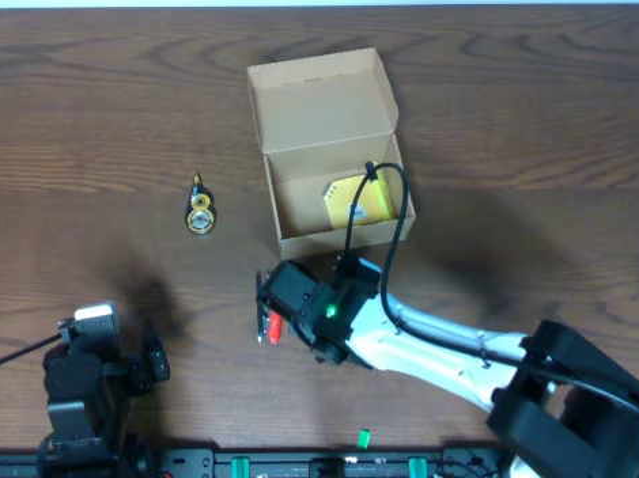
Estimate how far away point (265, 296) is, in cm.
69.5
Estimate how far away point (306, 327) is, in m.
0.793
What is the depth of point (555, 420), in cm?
43.3
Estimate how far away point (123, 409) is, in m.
0.686
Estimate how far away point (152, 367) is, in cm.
76.0
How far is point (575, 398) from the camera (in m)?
0.477
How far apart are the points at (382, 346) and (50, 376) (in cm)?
32.6
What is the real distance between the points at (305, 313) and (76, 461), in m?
0.274
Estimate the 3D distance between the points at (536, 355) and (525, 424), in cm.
6.0
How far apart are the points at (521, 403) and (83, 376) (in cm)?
40.7
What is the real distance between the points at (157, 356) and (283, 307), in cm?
17.8
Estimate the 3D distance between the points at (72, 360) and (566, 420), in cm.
46.0
